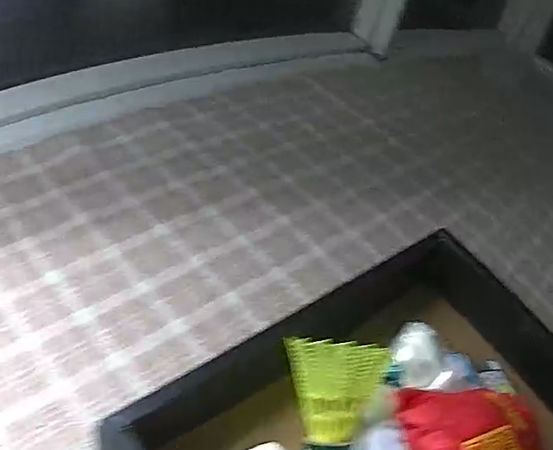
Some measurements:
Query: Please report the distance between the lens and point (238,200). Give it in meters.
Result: 0.458
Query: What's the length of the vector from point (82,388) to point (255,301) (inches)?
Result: 5.5
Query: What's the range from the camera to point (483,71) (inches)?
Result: 40.6
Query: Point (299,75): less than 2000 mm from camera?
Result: Yes
